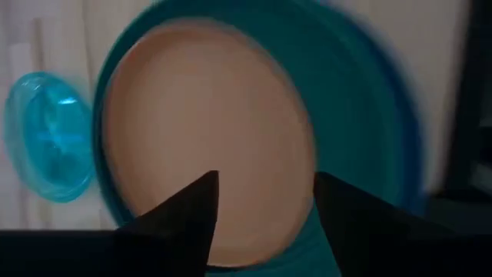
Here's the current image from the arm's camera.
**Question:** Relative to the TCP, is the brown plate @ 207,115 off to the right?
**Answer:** Nope

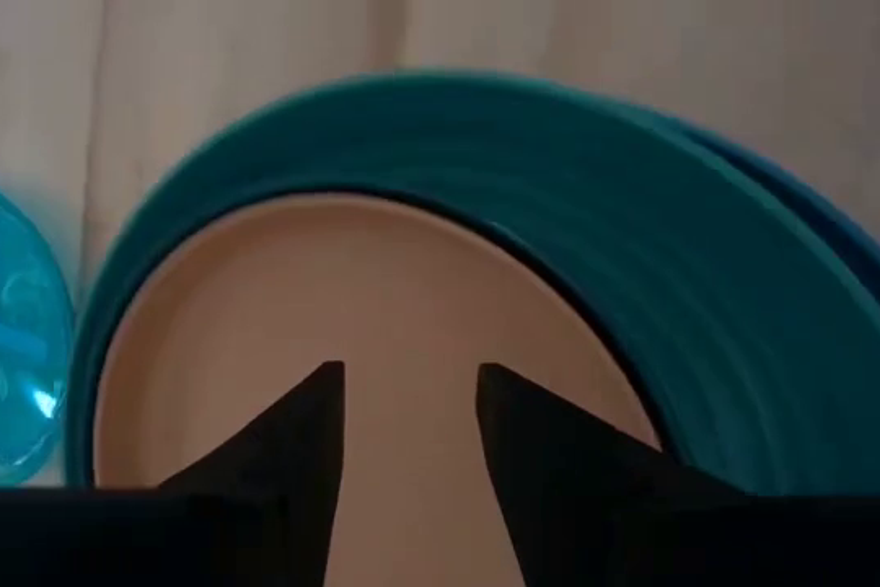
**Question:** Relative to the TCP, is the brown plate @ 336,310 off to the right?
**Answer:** Nope

